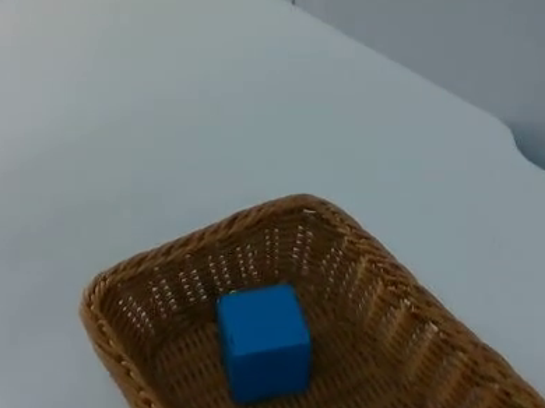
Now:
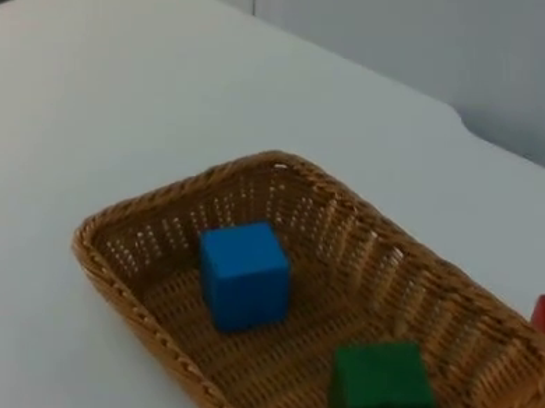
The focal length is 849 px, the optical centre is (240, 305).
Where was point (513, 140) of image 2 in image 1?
out of view
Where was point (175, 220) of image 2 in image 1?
[193, 271]
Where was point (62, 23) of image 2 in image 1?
[87, 12]
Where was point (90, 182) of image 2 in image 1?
[107, 210]
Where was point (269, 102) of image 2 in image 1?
[304, 115]
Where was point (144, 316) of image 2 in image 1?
[151, 402]
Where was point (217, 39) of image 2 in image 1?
[252, 35]
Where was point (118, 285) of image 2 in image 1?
[125, 363]
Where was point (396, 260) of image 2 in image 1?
[429, 335]
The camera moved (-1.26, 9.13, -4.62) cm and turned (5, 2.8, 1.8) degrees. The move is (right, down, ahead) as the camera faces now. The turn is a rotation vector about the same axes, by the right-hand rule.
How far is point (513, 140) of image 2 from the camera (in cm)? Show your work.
In image 1: out of view, so can't triangulate
Estimated depth: about 79.1 cm
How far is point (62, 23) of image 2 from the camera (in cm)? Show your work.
In image 1: (87, 12)
Lens distortion: small
With the camera's turn undone = (87, 12) rotated by (-5, -2.8, -1.8) degrees = (40, 96)
Shift in y = 96 - 23 = 73 px
Pixels from centre = 96 - 305 = -209 px
Depth = (focal length * move down - pixels from centre * move ahead) / shift = (849 * 9.13 - (-209) * (-4.62)) / 73 = (7751.37 - 965.58) / 73 = 6785.79 / 73 = 93.0 cm
